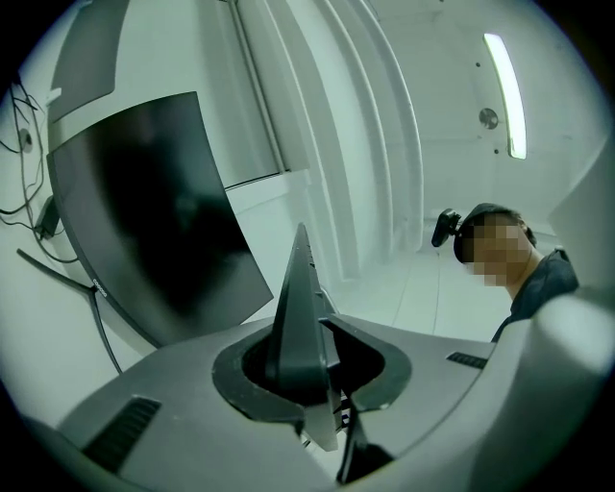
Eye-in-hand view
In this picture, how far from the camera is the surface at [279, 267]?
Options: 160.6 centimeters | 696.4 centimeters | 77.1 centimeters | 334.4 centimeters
77.1 centimeters
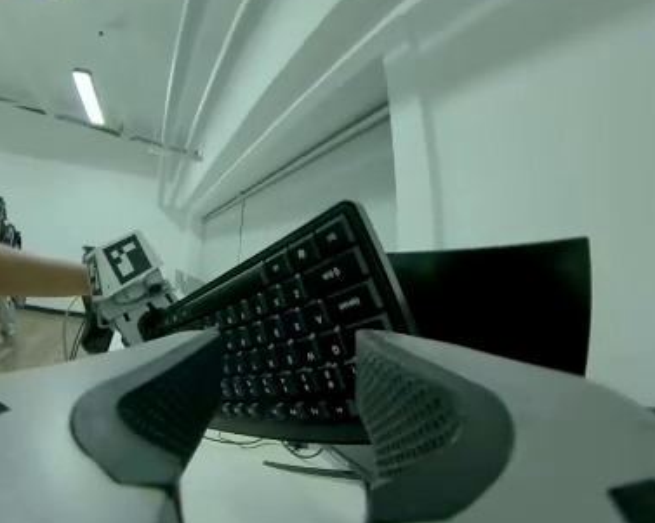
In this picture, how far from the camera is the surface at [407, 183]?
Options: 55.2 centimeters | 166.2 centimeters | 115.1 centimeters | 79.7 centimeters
55.2 centimeters
